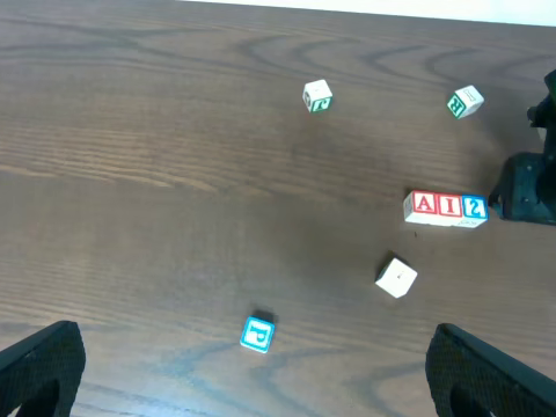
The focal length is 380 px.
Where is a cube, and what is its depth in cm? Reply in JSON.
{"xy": [316, 92], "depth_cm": 52.2}
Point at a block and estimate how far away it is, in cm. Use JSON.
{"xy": [396, 277], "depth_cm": 42.2}
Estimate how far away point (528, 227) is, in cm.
47.5
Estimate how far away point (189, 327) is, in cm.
42.9
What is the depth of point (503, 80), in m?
0.566
